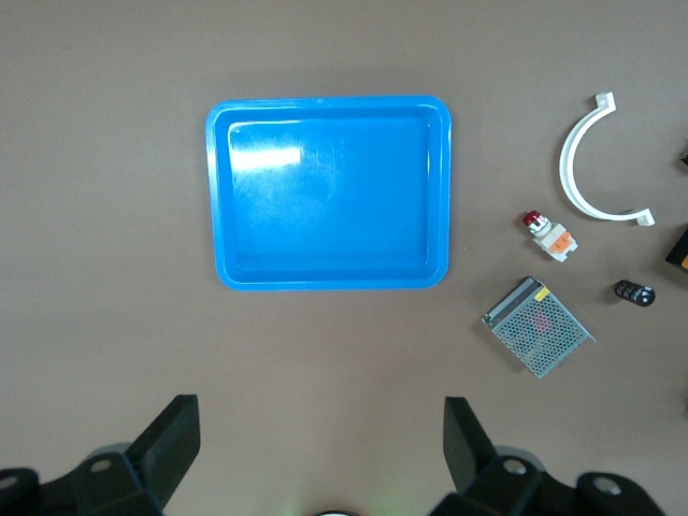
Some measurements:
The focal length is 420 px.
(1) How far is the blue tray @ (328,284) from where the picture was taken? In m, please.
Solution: 0.606 metres
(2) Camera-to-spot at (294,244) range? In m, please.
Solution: 0.620 metres
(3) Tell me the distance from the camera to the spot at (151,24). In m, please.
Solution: 0.567 metres
